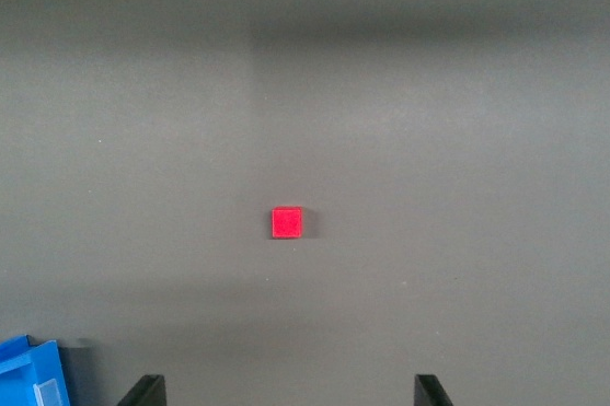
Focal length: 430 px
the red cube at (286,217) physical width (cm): 4.0
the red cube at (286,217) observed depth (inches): 22.3
